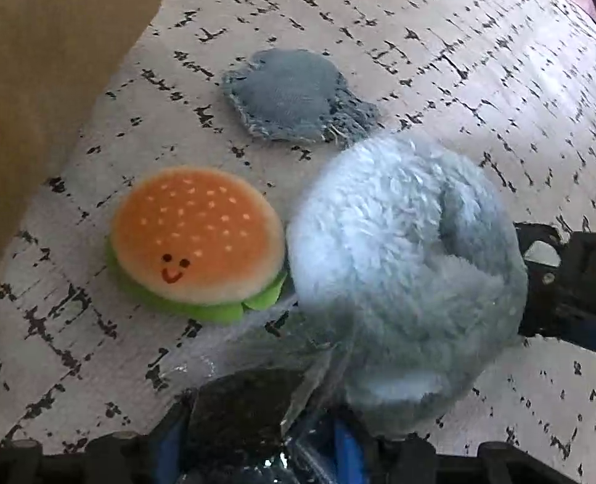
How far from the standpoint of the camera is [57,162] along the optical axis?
0.157 metres

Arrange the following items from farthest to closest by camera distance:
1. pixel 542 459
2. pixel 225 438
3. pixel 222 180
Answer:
pixel 542 459 > pixel 222 180 > pixel 225 438

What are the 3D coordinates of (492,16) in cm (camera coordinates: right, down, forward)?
(15.8, -18.7, 31.7)

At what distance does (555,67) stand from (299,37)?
0.247 metres

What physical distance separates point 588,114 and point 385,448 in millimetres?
351

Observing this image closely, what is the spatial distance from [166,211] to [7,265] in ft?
0.203

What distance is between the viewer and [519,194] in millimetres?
234

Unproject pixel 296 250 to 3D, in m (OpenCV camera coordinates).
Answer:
(-0.001, 0.002, 0.134)

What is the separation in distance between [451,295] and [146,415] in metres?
0.101

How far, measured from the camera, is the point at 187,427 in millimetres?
117

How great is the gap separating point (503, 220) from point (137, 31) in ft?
0.484

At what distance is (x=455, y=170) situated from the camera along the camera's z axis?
13.4 cm

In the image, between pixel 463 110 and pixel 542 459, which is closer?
pixel 542 459

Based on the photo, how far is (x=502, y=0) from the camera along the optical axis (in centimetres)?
34.2

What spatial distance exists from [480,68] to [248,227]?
0.716ft

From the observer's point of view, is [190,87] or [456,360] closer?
[456,360]

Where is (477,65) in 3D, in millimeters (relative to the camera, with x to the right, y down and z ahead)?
(117, -118, 269)

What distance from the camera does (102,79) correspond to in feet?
0.481

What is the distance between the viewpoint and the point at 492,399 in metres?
0.180

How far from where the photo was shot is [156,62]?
0.190 meters

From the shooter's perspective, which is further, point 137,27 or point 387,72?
point 387,72

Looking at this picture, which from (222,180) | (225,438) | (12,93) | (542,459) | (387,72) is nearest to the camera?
(12,93)

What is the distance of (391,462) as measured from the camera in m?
0.092
